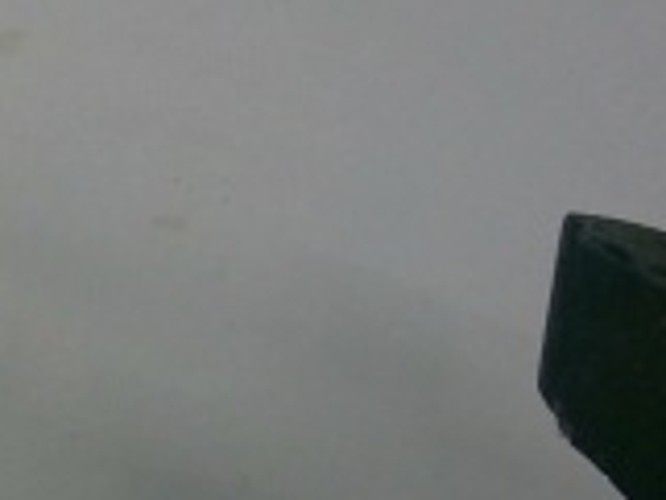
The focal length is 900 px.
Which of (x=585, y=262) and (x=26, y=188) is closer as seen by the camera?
(x=585, y=262)

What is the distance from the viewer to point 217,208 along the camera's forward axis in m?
0.17

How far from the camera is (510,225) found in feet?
0.60

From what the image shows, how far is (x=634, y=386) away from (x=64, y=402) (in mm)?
88

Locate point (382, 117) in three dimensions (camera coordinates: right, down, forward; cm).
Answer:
(0.9, -2.8, 19.3)

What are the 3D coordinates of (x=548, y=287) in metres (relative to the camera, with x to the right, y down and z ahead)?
(0.037, 0.006, 0.176)

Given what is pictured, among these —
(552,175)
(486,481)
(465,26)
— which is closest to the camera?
(486,481)

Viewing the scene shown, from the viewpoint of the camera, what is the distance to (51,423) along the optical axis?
0.14 m

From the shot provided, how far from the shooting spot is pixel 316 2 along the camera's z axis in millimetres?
210

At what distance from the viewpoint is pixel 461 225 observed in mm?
180

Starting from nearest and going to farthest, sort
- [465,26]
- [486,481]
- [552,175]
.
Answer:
[486,481] → [552,175] → [465,26]

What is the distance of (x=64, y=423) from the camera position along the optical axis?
0.468ft

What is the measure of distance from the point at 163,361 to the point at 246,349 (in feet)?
0.05

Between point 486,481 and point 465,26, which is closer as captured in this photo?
point 486,481

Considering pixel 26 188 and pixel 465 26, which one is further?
pixel 465 26

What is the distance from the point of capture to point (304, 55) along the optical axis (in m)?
0.20

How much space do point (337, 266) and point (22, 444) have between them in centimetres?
6.5

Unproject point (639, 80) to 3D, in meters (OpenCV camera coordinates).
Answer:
(0.063, -0.037, 0.211)

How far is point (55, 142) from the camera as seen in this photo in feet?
0.57

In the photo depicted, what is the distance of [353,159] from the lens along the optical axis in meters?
0.18

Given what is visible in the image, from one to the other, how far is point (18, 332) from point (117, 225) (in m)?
0.03
